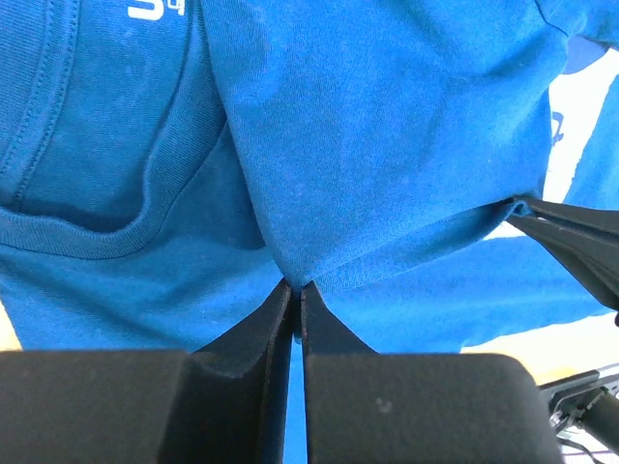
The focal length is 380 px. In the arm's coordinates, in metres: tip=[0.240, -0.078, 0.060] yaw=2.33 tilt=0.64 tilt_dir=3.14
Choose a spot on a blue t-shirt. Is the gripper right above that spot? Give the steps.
Blue t-shirt: at (200, 152)
Spot straight below the gripper: (257, 241)
Error right in the image: about -0.022 m
Error up in the image: about 0.046 m
Image right, in the arm's axes = (cos(yaw), sin(yaw)) = (cos(2.33), sin(2.33)) = (-0.688, 0.725)
Image up, in the arm's axes = (-sin(yaw), cos(yaw)) = (-0.725, -0.688)
Move = error right * image right + error up * image up = -0.022 * (-0.688, 0.725) + 0.046 * (-0.725, -0.688) = (-0.018, -0.048) m
Target = tip + move = (0.240, -0.078) + (-0.018, -0.048) = (0.222, -0.126) m
Distance to move = sqrt((-0.018)^2 + (-0.048)^2) = 0.051 m
Lined up (within 0.02 m)? 0.051 >= 0.02, so no
